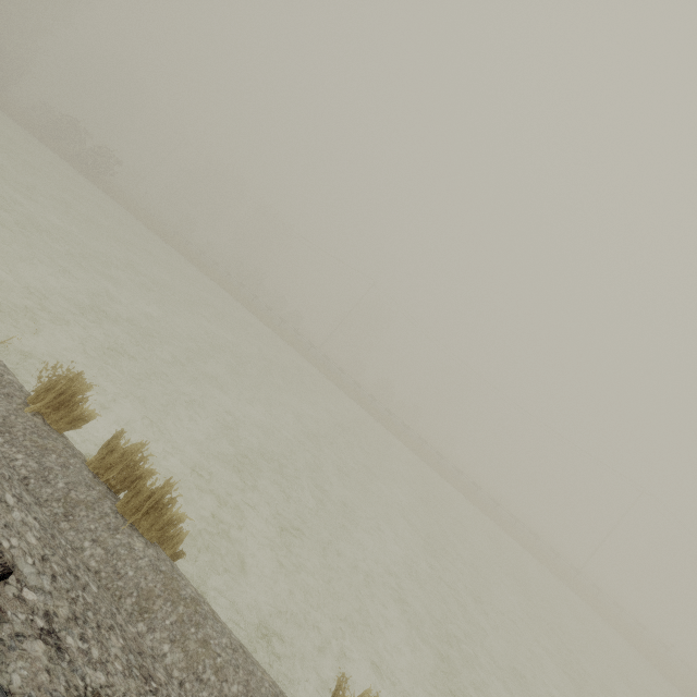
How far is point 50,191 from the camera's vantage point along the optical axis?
17.4 m

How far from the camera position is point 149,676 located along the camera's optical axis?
7.27ft

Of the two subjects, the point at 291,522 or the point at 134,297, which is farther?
the point at 134,297

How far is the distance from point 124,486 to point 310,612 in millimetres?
3822

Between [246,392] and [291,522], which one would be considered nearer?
[291,522]

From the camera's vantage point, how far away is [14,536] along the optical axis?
7.56ft

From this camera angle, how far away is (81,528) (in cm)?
283

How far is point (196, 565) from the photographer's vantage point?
15.9 ft

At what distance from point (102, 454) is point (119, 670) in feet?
6.96

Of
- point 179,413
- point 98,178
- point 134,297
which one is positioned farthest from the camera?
point 98,178

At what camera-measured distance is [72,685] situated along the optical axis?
74.7 inches

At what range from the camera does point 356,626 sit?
6.13 metres

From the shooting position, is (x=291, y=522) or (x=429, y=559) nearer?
(x=291, y=522)

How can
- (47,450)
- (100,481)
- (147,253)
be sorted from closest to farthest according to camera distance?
(47,450)
(100,481)
(147,253)

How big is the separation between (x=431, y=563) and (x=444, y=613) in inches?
93.9

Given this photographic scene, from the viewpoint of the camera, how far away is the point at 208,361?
509 inches

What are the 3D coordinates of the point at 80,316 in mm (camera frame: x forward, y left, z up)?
(8695, 6698, 802)

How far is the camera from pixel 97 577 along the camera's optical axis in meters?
2.60

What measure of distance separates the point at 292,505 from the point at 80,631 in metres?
6.36

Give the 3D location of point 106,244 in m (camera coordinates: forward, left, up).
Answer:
(16.58, 11.53, 4.95)

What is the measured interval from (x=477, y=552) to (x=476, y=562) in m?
1.73
